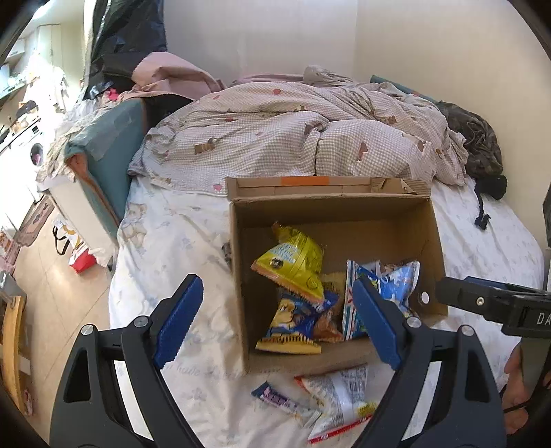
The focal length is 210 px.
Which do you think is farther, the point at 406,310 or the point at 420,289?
the point at 420,289

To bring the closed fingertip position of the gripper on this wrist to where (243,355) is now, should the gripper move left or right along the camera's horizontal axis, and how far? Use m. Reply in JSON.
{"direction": "left", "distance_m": 0.032}

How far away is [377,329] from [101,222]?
58.0 centimetres

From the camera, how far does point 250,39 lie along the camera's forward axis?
1.073 metres

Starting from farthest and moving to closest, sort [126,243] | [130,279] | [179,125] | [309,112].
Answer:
1. [179,125]
2. [309,112]
3. [126,243]
4. [130,279]

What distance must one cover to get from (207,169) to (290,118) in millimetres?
259

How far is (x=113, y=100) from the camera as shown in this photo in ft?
1.789

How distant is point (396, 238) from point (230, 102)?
576mm

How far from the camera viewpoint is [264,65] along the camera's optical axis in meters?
1.242

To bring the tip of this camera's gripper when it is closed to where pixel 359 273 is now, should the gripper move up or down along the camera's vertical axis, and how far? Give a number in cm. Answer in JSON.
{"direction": "down", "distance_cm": 3.3}

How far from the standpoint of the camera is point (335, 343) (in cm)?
23.6

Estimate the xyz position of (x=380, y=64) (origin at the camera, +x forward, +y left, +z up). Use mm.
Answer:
(1165, -798, 1207)

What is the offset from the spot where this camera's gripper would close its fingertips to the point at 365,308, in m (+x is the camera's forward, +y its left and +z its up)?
(-0.039, -0.044, -0.008)

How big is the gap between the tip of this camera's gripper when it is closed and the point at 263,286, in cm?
17.0

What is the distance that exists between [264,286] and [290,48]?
1.638 m

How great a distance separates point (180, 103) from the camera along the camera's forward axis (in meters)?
0.689

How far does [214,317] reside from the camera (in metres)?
0.282

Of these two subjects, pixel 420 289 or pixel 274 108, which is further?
pixel 274 108

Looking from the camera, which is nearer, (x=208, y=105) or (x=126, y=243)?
(x=126, y=243)

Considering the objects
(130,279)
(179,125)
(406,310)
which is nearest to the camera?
(406,310)

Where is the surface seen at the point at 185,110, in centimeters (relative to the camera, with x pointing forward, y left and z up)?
(63.0, 32.3, 39.4)

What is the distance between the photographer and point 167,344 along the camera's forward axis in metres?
0.063

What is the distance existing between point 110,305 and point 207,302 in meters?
0.202

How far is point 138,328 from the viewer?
0.202ft

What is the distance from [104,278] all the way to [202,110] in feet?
2.896

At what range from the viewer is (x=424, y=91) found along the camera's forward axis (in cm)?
96.9

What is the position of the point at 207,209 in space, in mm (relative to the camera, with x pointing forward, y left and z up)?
(449, 152, 25)
